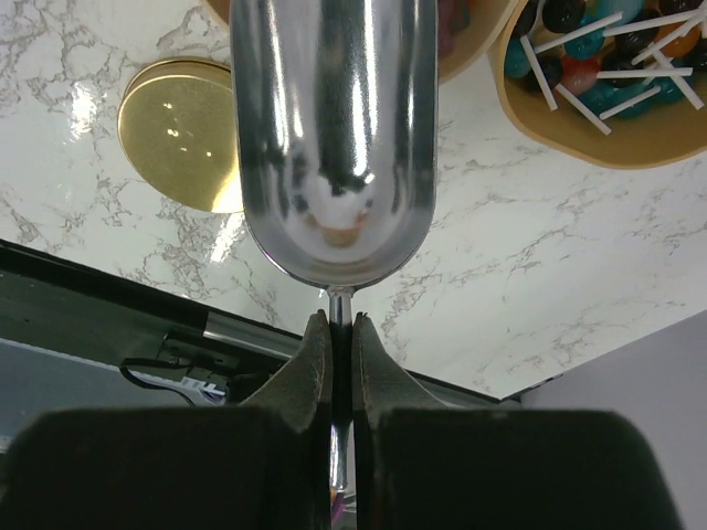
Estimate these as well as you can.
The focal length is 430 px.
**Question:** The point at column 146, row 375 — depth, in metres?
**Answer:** About 0.419 metres.

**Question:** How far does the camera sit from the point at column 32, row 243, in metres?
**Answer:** Somewhere near 0.292 metres.

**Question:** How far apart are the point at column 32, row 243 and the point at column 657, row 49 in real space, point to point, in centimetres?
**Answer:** It comes to 36.2 centimetres.

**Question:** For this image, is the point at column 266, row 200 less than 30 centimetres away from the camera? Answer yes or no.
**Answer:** yes

